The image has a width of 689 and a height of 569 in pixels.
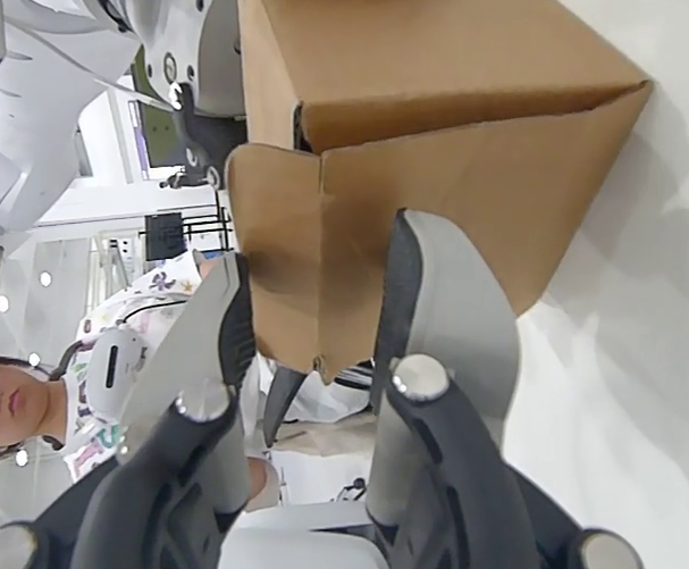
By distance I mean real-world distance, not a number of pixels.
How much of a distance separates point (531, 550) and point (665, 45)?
0.105 m

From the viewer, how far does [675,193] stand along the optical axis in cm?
11.6

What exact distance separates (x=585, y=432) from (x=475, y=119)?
108 millimetres

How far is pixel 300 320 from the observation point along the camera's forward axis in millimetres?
135

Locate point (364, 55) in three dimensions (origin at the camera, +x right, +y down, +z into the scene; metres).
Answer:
(0.004, -0.049, 0.111)

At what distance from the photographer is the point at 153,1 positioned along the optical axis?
0.636 feet

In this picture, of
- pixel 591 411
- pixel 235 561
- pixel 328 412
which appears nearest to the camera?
pixel 591 411

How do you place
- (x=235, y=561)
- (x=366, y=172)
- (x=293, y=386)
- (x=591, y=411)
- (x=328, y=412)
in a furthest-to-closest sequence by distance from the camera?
1. (x=328, y=412)
2. (x=293, y=386)
3. (x=235, y=561)
4. (x=591, y=411)
5. (x=366, y=172)

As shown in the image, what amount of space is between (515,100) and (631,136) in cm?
3.9

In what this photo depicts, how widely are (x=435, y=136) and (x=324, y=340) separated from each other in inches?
2.40

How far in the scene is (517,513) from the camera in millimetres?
72

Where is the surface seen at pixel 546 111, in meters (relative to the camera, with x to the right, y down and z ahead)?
(0.043, -0.037, 0.111)

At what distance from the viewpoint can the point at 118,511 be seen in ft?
0.232

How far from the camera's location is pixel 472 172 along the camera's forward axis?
0.376 ft

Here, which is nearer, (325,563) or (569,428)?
(569,428)

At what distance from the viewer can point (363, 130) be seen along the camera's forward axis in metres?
0.103

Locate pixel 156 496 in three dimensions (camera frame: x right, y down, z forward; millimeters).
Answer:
(-26, 29, 74)

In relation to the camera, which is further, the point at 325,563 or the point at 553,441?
the point at 325,563

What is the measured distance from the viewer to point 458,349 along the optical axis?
0.300ft

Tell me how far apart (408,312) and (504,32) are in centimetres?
7.3

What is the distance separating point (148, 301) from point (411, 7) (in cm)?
94.1

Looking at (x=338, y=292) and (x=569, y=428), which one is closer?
(x=338, y=292)

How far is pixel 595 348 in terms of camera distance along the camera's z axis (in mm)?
153
